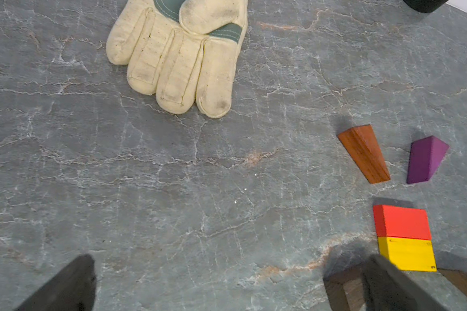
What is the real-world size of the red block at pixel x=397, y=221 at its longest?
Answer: I'd put the red block at pixel x=397, y=221 at 2.5 inches.
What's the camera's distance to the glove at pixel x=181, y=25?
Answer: Estimated at 12.1 inches.
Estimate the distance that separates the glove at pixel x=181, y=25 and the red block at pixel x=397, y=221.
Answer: That's roughly 12.2 inches.
